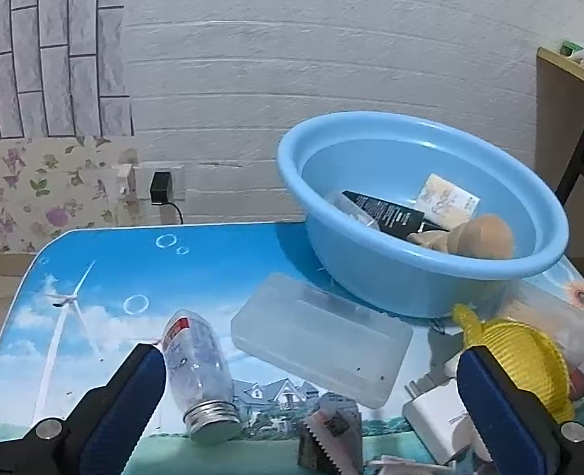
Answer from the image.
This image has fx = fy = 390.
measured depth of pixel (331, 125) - 37 cm
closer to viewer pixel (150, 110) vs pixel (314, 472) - pixel (314, 472)
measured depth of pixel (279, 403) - 23 cm
